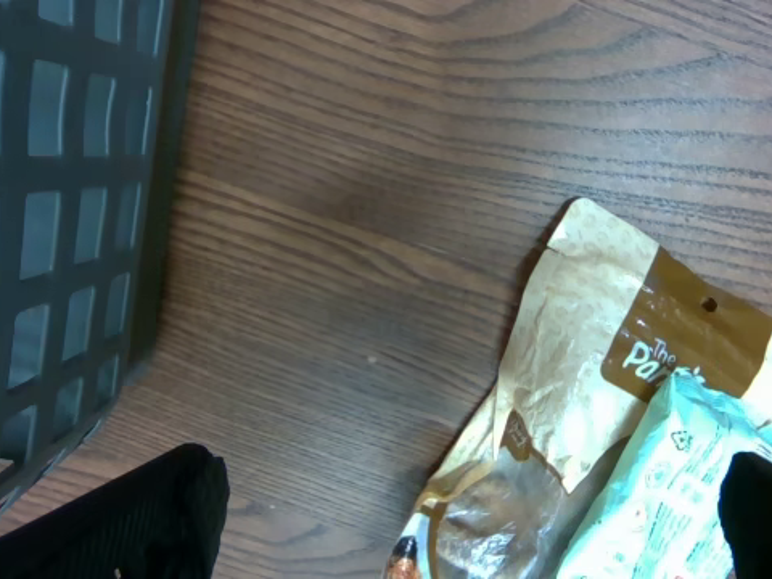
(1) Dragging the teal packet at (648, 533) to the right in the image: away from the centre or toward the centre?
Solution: away from the centre
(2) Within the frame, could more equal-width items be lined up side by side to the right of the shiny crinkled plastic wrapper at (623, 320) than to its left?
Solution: no
